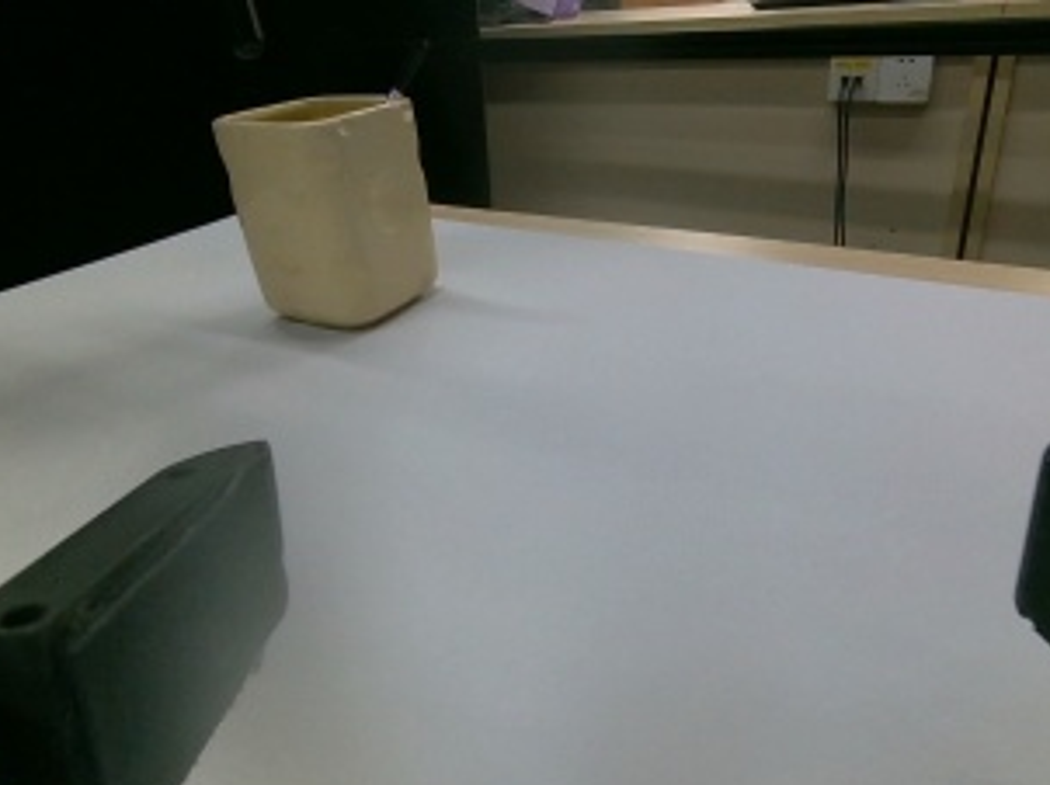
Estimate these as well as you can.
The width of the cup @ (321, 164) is 0.096m.
